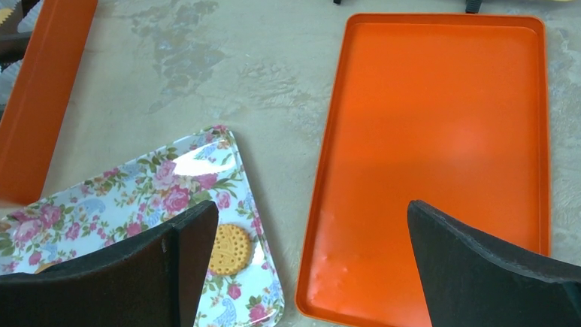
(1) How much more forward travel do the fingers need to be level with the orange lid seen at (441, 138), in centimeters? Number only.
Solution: 14.3
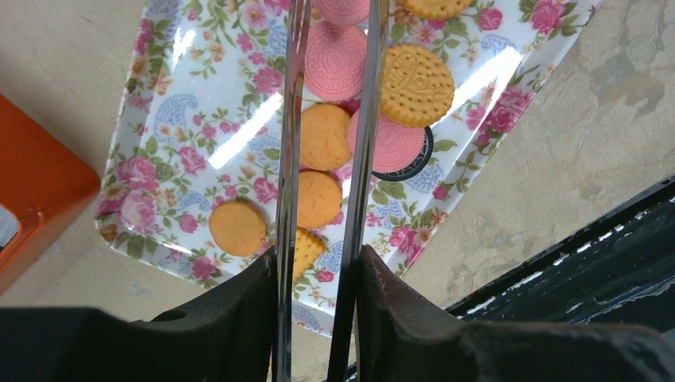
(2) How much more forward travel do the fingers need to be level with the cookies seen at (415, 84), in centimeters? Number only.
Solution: 8.4
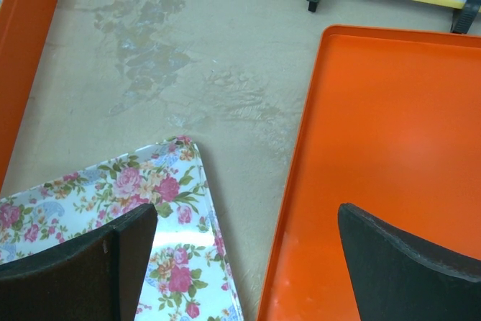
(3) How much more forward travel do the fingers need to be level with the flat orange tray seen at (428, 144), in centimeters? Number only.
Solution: 12.6
